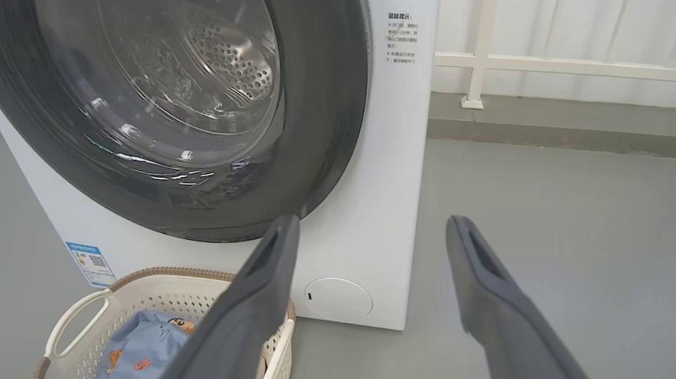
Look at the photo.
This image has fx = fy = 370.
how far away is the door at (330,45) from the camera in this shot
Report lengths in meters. About 0.321m
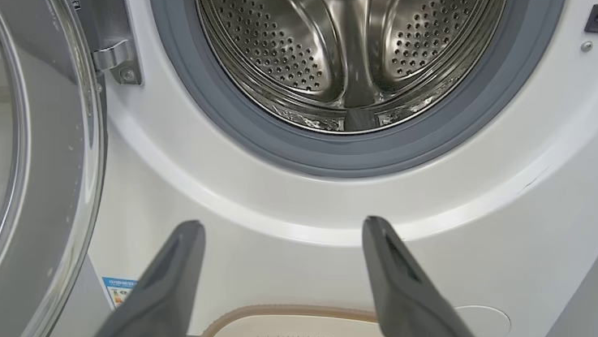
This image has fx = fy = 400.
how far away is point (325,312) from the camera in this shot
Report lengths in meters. About 0.472m
